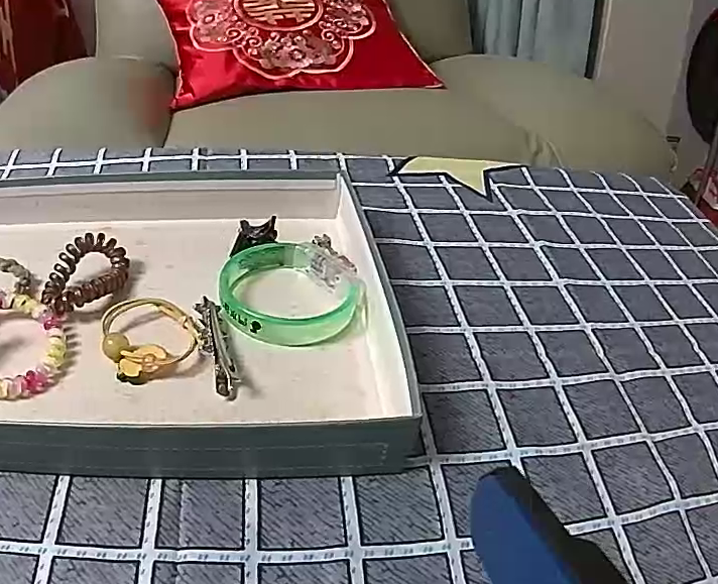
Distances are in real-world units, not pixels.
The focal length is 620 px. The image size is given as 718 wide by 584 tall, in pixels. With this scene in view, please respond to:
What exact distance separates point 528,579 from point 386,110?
2.587 feet

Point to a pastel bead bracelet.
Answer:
(13, 352)

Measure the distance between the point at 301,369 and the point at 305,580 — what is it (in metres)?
0.11

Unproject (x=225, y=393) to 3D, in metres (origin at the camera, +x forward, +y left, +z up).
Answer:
(0.272, 0.059, -0.046)

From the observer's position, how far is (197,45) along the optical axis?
0.89 m

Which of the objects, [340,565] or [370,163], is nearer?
[340,565]

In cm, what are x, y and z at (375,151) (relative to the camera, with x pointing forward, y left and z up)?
(73.0, -2.3, 16.6)

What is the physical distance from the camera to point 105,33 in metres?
1.09

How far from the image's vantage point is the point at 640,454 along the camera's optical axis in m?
0.28

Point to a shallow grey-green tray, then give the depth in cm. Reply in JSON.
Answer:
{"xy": [102, 446], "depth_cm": 21.8}

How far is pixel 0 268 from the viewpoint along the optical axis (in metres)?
0.33

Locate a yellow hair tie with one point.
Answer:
(148, 341)

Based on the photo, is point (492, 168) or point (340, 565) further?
point (492, 168)

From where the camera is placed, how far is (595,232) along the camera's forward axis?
450 mm

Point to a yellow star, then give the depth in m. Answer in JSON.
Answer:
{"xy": [463, 169], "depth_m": 0.508}

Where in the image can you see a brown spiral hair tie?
(88, 271)

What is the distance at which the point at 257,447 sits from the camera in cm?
23.0

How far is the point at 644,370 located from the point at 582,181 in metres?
0.24

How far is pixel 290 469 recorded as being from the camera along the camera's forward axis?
9.53 inches

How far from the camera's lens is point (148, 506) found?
22.4 cm

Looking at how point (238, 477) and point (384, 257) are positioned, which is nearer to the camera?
point (238, 477)

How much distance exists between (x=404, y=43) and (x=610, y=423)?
0.84m

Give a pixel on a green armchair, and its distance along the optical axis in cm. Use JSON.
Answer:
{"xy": [273, 14], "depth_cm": 91.3}
